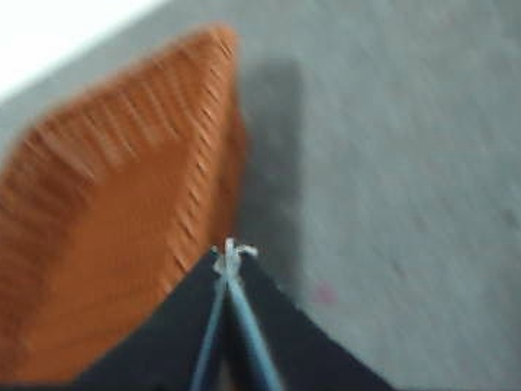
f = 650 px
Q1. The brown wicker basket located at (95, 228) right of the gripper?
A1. No.

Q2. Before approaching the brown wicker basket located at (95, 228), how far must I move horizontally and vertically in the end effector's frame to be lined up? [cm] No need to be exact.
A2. 9cm left, then 15cm down.

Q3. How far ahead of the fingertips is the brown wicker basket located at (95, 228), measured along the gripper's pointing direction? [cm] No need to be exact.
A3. 29cm forward.

